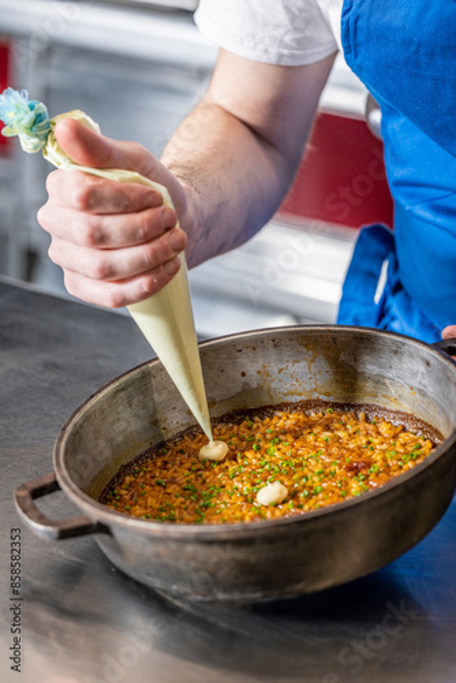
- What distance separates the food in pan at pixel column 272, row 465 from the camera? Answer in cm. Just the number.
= 82.1
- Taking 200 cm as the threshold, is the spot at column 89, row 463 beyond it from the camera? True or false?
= False.
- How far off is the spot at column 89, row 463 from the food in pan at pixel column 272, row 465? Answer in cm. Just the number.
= 11.7
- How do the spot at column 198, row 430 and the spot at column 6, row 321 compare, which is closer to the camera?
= spot at column 198, row 430
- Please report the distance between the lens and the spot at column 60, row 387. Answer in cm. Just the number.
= 99.4
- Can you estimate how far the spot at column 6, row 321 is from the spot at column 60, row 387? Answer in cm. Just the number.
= 14.3
